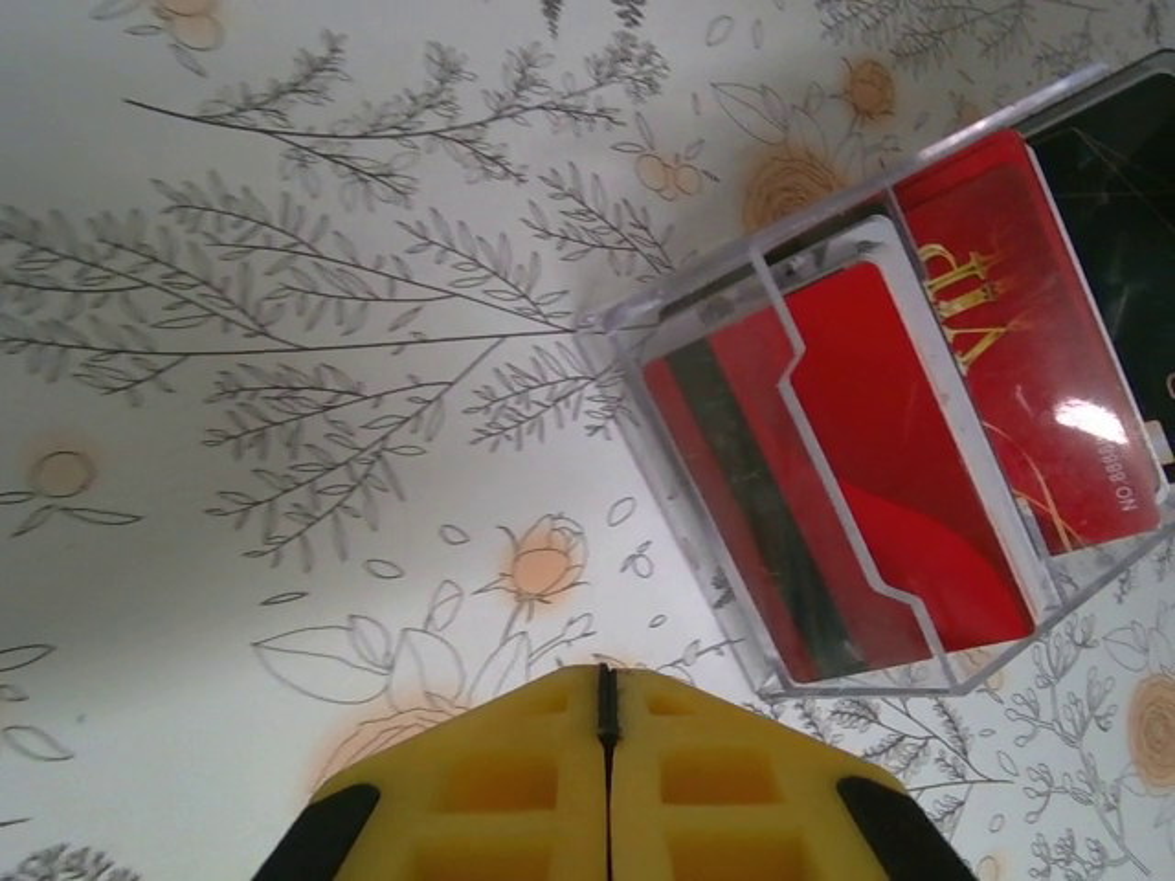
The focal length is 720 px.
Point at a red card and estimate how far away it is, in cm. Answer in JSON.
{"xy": [1014, 307], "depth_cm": 15.0}
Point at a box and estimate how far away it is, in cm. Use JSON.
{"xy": [900, 439], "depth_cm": 14.3}
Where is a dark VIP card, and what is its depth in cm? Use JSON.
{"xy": [1107, 160], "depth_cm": 14.5}
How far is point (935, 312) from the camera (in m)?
0.154
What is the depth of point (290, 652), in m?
0.135
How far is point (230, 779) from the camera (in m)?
0.129
